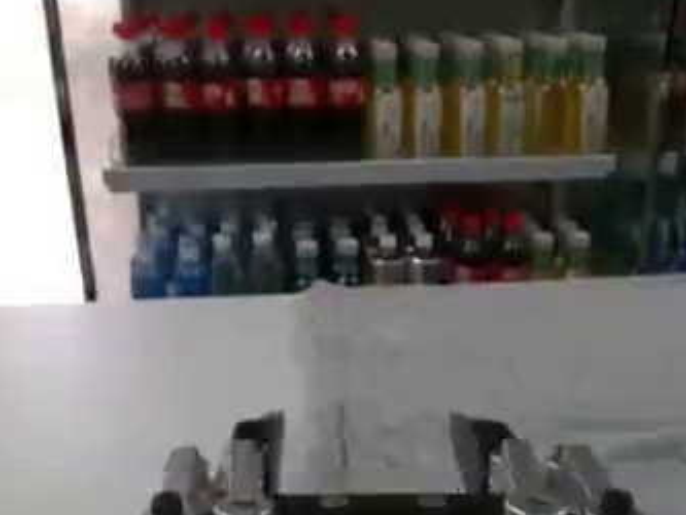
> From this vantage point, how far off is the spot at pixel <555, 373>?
0.342 meters
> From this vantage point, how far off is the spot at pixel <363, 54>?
1.171 meters
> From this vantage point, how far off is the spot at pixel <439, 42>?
1.230 meters
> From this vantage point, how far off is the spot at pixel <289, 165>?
1.148 meters
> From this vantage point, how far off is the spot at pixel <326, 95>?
1.156 meters
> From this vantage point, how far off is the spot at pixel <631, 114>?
1.160 meters
